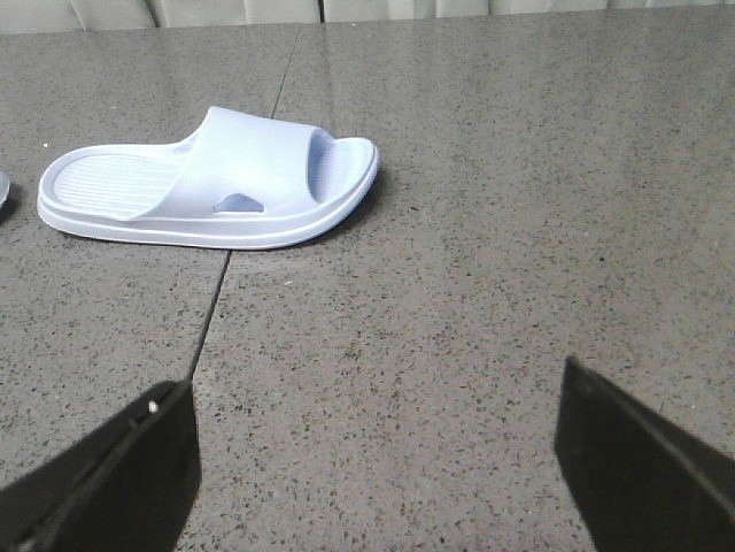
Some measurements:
Operator: Which side of the fingers is the slipper @ <250, 183> on, and how far over?
Robot: 7.7 centimetres to the left
Operator: Quick one: depth of the slipper @ <250, 183>?
Robot: ~36.3 centimetres
